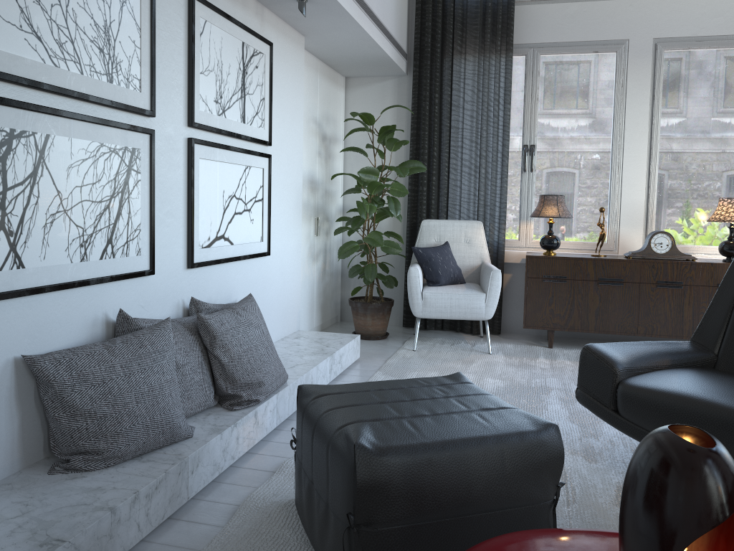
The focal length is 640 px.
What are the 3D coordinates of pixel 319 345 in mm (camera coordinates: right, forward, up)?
(-256, 3413, -512)

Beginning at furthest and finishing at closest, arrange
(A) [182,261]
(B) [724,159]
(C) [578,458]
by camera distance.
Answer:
1. (B) [724,159]
2. (A) [182,261]
3. (C) [578,458]

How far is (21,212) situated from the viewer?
1.70 m

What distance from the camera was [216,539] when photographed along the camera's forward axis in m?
1.70

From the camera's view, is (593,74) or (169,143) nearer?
(169,143)

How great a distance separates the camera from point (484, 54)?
4.46 m

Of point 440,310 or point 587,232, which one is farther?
point 587,232

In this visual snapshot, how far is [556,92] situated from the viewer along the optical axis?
4.52 m

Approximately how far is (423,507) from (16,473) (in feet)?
3.70

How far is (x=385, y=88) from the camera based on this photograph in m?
4.81

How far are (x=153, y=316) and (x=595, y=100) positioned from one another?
3.44 m

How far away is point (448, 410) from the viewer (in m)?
1.66

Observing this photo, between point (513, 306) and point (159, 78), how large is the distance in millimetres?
3149

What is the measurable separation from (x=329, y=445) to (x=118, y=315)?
95cm

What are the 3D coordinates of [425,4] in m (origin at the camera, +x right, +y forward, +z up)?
(0.42, 4.60, 1.78)

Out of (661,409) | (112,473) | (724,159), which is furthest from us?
(724,159)

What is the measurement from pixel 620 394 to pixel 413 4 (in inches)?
140

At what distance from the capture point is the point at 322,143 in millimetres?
4440

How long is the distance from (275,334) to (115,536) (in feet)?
6.39

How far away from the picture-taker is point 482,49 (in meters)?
4.48

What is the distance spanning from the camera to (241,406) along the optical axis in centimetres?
232

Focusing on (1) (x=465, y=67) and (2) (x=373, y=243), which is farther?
(1) (x=465, y=67)

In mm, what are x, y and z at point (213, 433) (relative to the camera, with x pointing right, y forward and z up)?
(-498, 2066, -597)
